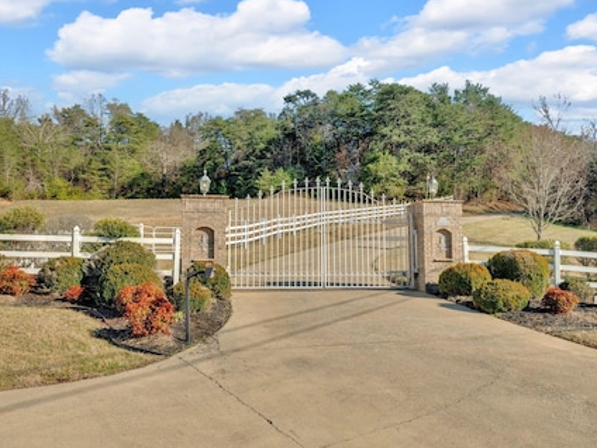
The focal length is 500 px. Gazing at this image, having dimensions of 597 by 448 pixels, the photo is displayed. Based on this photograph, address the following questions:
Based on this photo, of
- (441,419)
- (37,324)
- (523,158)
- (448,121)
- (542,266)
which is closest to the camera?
(441,419)

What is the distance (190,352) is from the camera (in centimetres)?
618

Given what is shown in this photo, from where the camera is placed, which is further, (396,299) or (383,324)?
(396,299)

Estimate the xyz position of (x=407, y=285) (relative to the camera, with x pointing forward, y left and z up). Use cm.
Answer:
(1178, -256, -144)

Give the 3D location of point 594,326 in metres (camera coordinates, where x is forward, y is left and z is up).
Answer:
(7.94, -4.66, -1.61)

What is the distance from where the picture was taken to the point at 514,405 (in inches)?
181

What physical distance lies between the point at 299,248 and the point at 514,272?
439 inches

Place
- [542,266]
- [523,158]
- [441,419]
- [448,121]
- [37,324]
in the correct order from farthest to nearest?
[448,121]
[523,158]
[542,266]
[37,324]
[441,419]

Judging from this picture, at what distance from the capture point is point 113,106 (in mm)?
57090

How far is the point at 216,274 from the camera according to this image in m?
9.38

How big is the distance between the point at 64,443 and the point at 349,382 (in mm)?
2722

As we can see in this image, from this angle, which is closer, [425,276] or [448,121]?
[425,276]

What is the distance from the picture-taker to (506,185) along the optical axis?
29940mm

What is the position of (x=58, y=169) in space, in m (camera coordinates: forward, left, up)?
(50.83, 24.47, 5.51)

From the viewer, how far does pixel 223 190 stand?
148ft

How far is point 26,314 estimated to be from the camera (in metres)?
7.46

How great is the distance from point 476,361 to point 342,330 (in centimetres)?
206

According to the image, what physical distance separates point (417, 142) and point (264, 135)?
1312 cm

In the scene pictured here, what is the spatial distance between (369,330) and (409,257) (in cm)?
451

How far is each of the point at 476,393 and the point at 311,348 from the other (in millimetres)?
2221

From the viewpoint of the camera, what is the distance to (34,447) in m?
3.54

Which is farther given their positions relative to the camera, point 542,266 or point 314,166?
point 314,166

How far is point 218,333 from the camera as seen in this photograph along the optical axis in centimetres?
716
